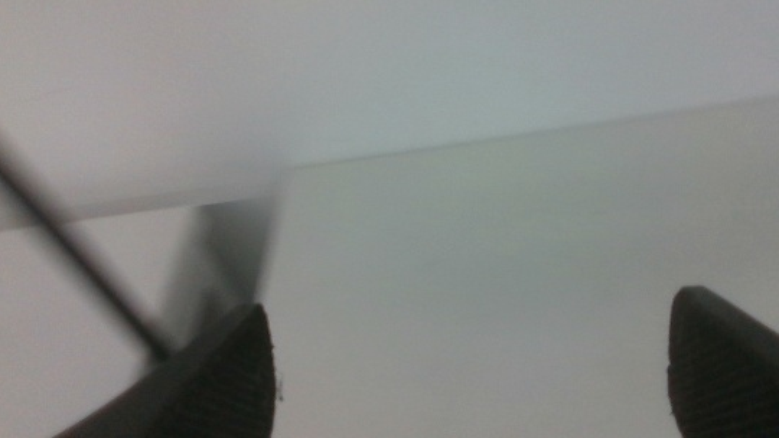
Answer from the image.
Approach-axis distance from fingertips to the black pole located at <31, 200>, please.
30.4 centimeters.

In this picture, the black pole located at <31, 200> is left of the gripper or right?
Left.

